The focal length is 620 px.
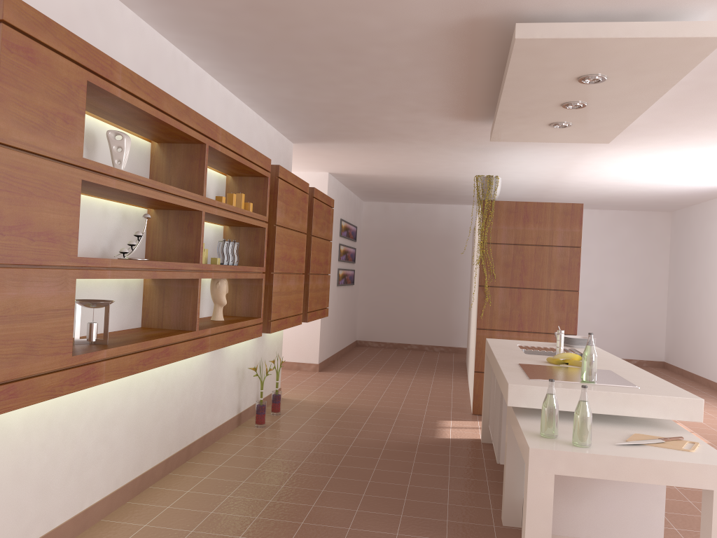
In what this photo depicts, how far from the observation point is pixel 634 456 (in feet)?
7.45

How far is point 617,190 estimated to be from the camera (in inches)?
314

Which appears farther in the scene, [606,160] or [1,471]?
[606,160]

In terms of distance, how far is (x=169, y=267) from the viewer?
2.80 meters

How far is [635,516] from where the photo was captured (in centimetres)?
270

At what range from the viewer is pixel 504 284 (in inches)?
226

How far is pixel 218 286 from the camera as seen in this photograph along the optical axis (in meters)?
3.75

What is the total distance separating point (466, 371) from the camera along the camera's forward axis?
843 cm

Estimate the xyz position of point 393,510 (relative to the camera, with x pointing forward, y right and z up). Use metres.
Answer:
(3.33, 0.19, -1.29)

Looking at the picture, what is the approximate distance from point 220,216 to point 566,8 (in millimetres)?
1988

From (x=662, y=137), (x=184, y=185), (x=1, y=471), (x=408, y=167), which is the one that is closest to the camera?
(x=1, y=471)

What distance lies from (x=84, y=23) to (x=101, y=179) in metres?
0.91

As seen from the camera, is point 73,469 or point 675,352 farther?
point 675,352

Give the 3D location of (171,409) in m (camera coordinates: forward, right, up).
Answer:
(3.73, -1.12, -0.84)

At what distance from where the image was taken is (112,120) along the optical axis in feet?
8.93

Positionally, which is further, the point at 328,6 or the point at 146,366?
the point at 328,6

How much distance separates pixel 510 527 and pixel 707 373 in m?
6.36

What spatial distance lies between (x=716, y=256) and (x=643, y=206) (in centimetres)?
155

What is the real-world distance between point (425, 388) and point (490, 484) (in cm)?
317

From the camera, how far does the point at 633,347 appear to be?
10020 millimetres

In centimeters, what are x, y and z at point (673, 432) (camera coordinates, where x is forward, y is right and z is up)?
(268, 136, -71)

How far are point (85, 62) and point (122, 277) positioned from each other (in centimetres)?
80

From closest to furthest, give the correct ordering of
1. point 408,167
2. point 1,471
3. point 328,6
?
point 1,471, point 328,6, point 408,167
